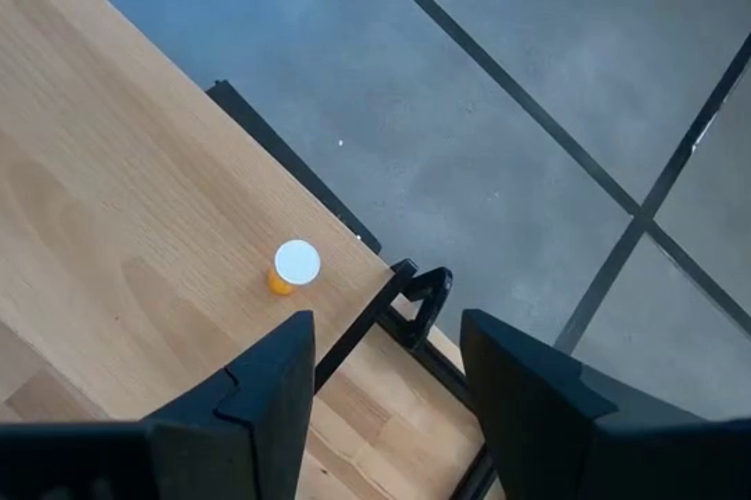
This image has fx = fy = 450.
gripper lateral delta to the orange bottle at [291, 268] = left 5 centimetres
the orange bottle at [291, 268] ahead of fingertips along the approach axis = 14 centimetres
